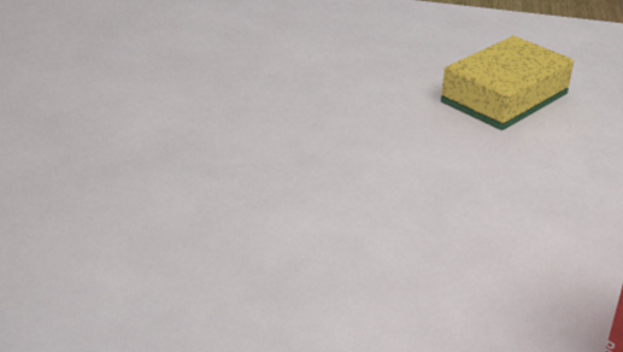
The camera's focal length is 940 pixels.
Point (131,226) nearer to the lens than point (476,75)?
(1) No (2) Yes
(2) Yes
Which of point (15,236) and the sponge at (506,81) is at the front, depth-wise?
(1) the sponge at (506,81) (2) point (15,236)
(2) point (15,236)
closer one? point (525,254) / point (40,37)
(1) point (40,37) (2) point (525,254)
(2) point (525,254)
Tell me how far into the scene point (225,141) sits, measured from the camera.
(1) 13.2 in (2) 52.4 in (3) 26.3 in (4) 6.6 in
(3) 26.3 in
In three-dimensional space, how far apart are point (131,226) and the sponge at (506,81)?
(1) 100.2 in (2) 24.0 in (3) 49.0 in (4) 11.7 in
(4) 11.7 in
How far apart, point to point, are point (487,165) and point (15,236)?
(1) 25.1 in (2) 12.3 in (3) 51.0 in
(2) 12.3 in
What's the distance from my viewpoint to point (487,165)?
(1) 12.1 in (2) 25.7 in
(2) 25.7 in
